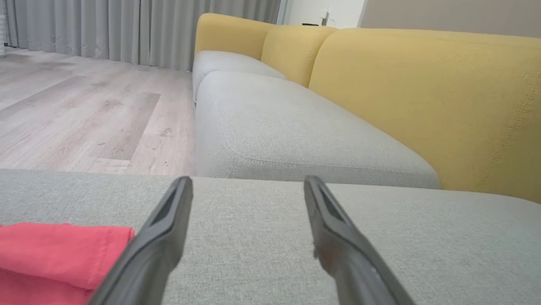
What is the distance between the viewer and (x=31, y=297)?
5.70 inches

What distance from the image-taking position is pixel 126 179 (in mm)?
337

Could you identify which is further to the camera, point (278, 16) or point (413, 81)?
point (278, 16)

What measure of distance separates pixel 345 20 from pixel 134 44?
234.4cm

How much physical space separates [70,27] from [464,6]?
3437 millimetres

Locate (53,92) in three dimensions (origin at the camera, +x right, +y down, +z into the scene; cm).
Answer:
(-139.3, -39.3, 171.6)

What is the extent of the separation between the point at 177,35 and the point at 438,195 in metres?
3.318

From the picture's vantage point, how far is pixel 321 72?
152.3 centimetres

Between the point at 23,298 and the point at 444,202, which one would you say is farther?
the point at 444,202

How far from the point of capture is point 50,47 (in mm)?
2874

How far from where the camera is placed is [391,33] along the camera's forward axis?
43.58 inches

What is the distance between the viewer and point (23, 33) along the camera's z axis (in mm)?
2755

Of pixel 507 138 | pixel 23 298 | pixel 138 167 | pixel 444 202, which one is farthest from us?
pixel 138 167

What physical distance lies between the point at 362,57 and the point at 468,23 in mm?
390

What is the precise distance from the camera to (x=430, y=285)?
255 mm

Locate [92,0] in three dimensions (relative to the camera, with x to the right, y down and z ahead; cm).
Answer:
(-185.5, -158.9, 283.5)

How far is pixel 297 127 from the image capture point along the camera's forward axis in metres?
0.716

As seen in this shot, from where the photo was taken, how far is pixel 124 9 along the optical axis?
9.669 ft

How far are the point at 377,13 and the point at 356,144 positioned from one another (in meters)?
1.268

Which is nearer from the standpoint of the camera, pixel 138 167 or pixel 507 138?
pixel 507 138

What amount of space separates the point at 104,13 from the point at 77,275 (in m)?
3.571

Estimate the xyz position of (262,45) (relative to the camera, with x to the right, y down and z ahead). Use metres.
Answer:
(-0.077, -0.966, 2.622)

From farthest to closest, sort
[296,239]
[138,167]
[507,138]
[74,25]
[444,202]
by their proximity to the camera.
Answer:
[74,25] > [138,167] > [507,138] > [444,202] > [296,239]
